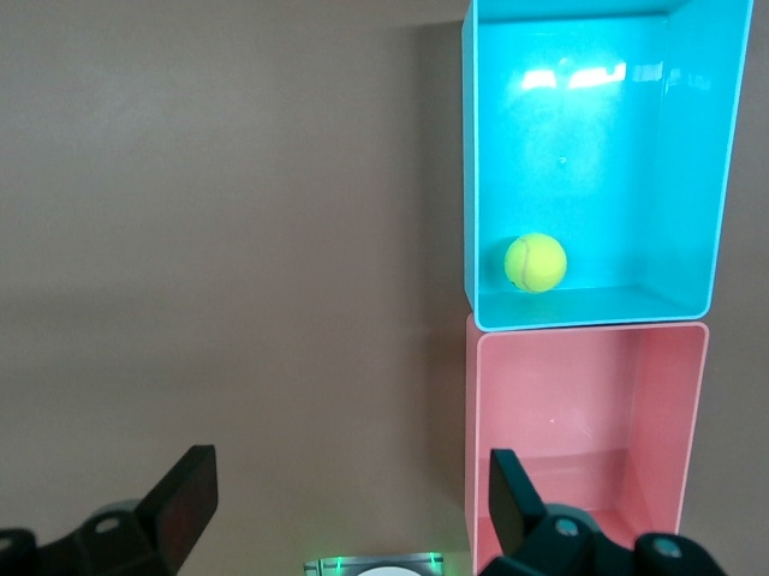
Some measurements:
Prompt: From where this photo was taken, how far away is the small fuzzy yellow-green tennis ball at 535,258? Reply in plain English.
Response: I'd estimate 19.2 inches.

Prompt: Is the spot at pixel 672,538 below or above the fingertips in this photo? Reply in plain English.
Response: In the photo, the spot at pixel 672,538 is below the fingertips.

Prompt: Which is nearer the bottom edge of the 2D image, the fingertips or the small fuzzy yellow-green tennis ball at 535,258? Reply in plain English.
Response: The fingertips are nearer the bottom of the 2D image than the small fuzzy yellow-green tennis ball at 535,258.

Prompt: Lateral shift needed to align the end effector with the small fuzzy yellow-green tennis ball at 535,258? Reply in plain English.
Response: It's 6.7 inches to the right.

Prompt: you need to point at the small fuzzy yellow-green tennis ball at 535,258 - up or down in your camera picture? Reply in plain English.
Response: It's up.

